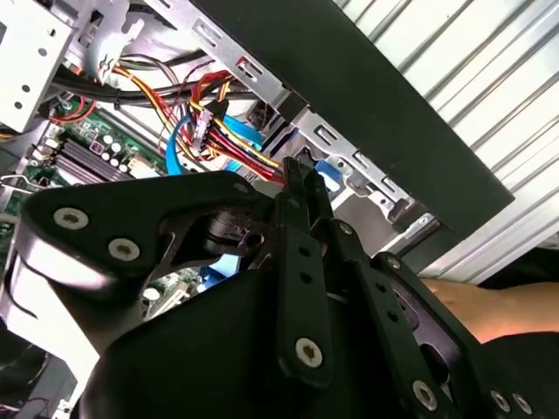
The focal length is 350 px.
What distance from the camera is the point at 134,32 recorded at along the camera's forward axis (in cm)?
23.5

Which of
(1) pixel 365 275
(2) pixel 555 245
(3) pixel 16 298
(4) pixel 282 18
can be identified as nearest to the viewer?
(3) pixel 16 298

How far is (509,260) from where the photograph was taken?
43.8 centimetres

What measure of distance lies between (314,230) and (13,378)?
0.353 meters

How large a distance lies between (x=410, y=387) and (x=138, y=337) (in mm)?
52

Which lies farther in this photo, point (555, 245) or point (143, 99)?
point (555, 245)

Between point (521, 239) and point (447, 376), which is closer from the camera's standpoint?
point (447, 376)

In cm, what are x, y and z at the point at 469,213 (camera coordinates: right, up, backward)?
(10.4, -0.3, -18.7)

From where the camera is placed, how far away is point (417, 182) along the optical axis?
17.7 centimetres

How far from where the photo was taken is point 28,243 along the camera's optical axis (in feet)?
0.214

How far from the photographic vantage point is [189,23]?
140 millimetres

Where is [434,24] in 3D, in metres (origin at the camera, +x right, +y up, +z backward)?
(0.134, 0.158, -0.293)

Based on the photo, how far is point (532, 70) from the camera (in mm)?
316

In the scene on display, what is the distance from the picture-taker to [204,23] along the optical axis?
13.9cm

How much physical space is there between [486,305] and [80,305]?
1.639ft

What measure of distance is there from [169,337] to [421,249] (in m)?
0.171

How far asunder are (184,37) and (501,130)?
0.317 metres

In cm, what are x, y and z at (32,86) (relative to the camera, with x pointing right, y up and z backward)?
(-11.1, 5.5, -15.5)

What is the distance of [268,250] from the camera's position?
0.331 feet

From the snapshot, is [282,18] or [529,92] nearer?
[282,18]

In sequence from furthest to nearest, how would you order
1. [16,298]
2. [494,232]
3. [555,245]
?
[555,245], [494,232], [16,298]

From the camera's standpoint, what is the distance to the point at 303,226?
112 mm

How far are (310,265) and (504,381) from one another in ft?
0.188
